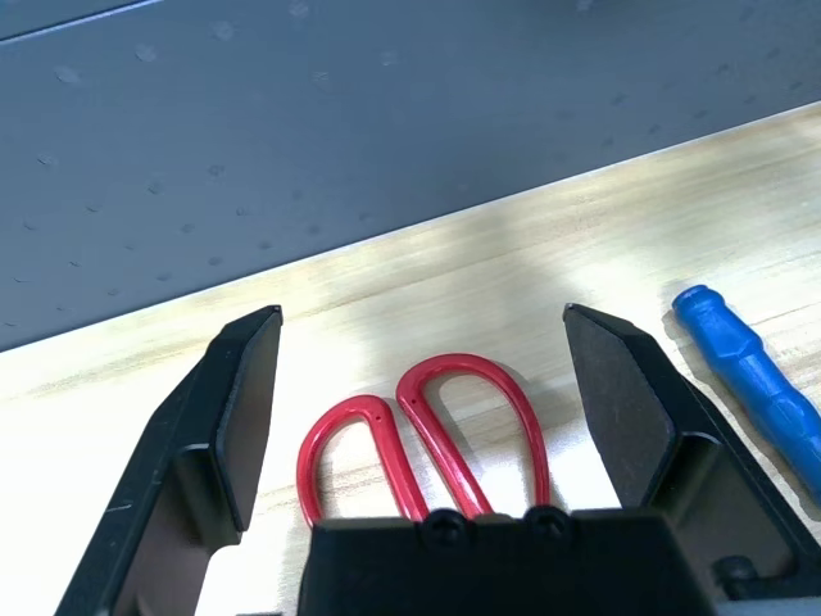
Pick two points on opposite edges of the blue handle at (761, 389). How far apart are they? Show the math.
True span ≈ 1.7 cm
Edges: (743, 404), (781, 374)
Span in pixels = √((781 − 743)² + (404 − 374)²) = 48 px
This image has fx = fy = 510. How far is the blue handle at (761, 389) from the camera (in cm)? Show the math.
Depth = focal length × true span / span in pixels = 510 × 1.7 / 48 = 18.1 cm
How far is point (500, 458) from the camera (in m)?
0.19
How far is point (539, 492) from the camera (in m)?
0.18
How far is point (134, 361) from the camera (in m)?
0.23
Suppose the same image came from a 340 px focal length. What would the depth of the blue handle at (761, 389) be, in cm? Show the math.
Depth = focal length × true span / span in pixels = 340 × 1.7 / 48 = 12.0 cm
